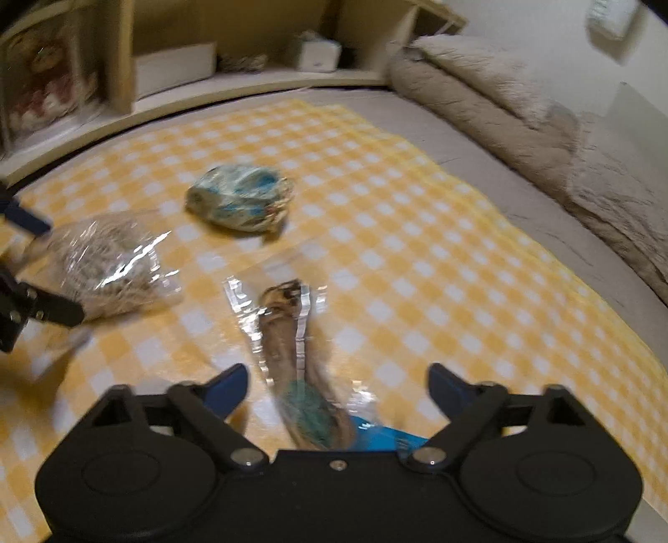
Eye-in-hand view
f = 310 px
The estimated depth of the point at (561, 99) from the camera is 67.2 centimeters.
From the lens, the point at (600, 351) is about 27.7 centimeters away.
The point at (333, 129) lies at roughly 43.3 centimeters from the camera.
